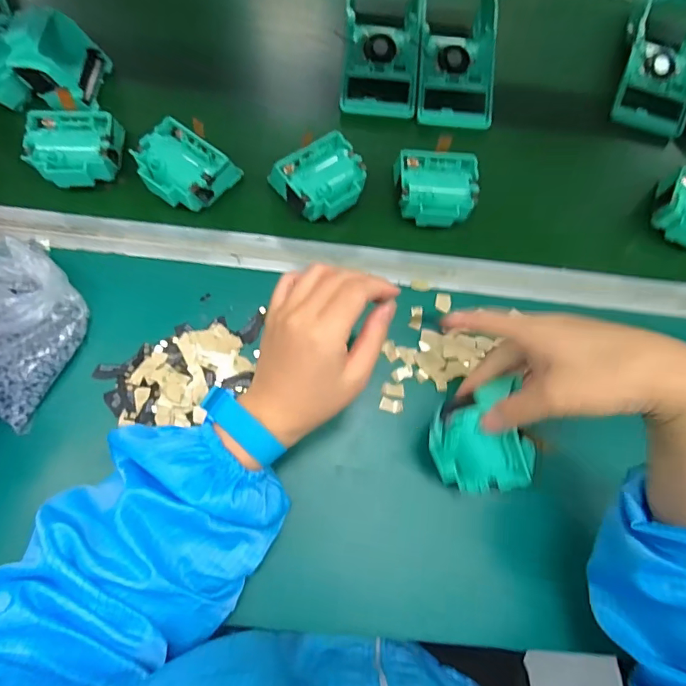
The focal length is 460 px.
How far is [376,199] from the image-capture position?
0.485 meters

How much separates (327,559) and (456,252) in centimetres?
32.2

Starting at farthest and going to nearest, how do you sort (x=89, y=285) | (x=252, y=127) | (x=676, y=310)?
(x=252, y=127)
(x=676, y=310)
(x=89, y=285)

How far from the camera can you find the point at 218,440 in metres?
0.315

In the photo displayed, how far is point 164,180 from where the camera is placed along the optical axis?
1.414ft

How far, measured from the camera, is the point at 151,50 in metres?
1.173

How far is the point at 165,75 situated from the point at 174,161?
99.3 centimetres

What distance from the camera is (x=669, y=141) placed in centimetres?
55.1

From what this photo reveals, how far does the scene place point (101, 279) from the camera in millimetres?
423

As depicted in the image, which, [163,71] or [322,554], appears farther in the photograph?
[163,71]

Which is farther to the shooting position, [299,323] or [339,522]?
[339,522]

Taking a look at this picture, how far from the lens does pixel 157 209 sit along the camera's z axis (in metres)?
0.477

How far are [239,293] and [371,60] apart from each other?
12.13 inches

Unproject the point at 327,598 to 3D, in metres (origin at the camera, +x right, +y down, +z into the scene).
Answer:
(-0.013, 0.210, 0.369)

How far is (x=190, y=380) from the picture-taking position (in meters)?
0.385

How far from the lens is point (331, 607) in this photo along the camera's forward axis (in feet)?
1.205

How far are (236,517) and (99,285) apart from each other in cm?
26.1

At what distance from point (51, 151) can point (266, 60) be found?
1.015m

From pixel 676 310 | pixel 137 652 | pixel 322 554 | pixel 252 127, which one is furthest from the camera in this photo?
pixel 252 127

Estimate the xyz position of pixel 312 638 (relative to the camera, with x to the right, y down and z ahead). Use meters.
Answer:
(-0.025, 0.236, 0.356)

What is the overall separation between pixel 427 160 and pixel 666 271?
11.35 inches

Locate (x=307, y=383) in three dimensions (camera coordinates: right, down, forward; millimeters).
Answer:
(-24, 28, 309)
